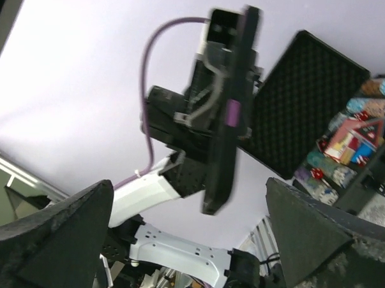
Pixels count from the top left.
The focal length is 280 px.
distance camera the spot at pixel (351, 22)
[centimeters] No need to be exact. 70 cm
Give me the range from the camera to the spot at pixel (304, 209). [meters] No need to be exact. 0.10 m
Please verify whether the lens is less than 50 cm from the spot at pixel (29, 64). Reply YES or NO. NO
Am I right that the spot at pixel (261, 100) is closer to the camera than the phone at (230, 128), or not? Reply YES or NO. NO
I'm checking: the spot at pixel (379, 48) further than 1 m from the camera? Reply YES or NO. NO
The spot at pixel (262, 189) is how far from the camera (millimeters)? 832 mm
